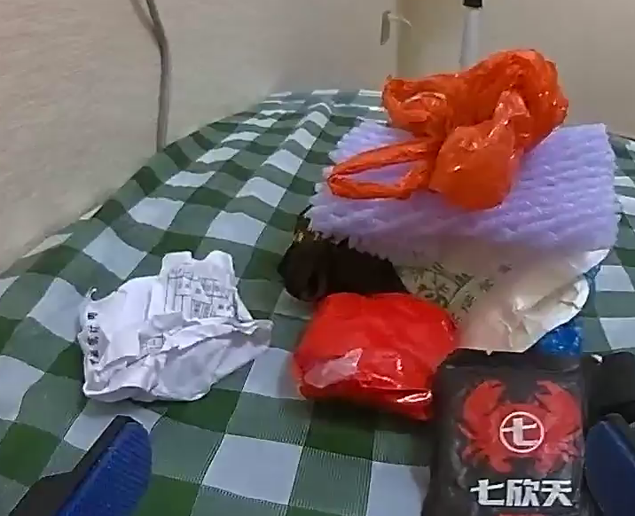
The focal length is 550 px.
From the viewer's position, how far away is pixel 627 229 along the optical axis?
369mm

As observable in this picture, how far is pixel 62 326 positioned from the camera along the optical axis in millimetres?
246

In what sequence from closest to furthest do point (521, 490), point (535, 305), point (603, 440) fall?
point (603, 440), point (521, 490), point (535, 305)

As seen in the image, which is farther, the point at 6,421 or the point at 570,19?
the point at 570,19

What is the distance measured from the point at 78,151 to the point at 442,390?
294mm

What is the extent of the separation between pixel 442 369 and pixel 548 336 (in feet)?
0.208

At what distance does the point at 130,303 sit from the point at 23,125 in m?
0.155

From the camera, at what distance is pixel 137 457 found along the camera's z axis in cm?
10.3

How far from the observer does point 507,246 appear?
234 mm

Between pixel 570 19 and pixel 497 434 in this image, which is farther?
pixel 570 19

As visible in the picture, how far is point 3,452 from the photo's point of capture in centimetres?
18.5

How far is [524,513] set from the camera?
0.167 metres

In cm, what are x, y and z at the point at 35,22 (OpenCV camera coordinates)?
(-17.7, -14.3, 28.2)

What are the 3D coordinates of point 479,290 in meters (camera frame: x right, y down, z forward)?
(0.080, 0.016, 0.264)

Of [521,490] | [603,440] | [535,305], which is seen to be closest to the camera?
[603,440]

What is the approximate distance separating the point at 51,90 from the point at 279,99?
35.9 centimetres

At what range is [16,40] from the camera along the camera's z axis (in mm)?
272

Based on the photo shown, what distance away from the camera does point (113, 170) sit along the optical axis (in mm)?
400

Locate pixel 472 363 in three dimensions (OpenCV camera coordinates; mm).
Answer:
(62, 43, 211)

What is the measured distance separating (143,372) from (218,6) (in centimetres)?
41.8

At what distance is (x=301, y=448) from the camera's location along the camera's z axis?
0.691ft

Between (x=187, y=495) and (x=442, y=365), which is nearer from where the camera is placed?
(x=187, y=495)

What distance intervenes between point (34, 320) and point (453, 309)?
21.3cm
